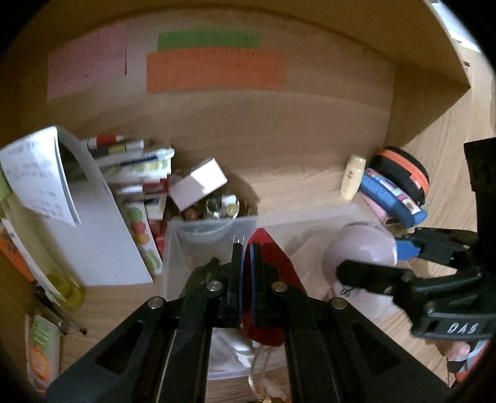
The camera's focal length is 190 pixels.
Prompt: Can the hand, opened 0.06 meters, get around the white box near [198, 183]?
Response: yes

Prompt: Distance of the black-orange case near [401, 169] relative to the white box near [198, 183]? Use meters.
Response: 0.394 meters

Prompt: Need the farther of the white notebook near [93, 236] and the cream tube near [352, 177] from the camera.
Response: the cream tube

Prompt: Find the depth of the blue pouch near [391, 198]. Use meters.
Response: 0.299 meters

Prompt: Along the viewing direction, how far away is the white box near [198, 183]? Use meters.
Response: 0.228 meters

